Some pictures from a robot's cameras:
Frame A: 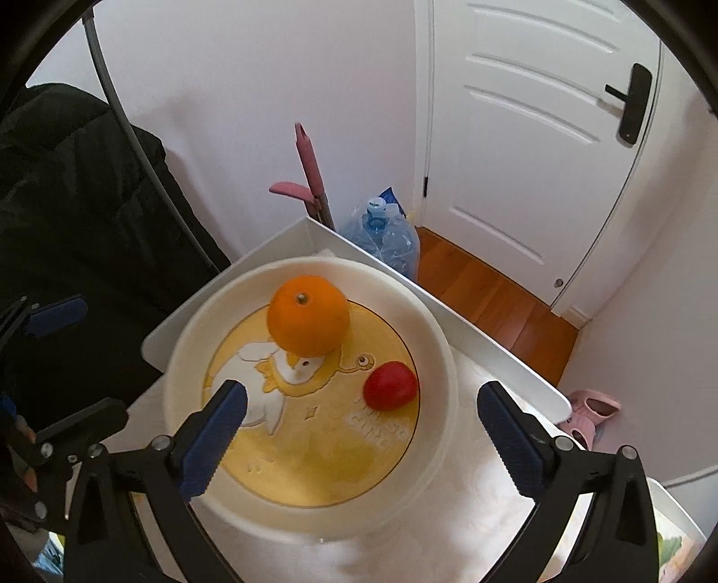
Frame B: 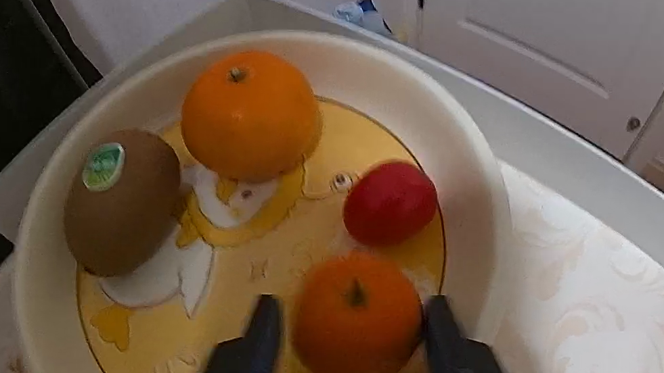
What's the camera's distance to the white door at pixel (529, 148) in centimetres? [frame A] 67.4 centimetres
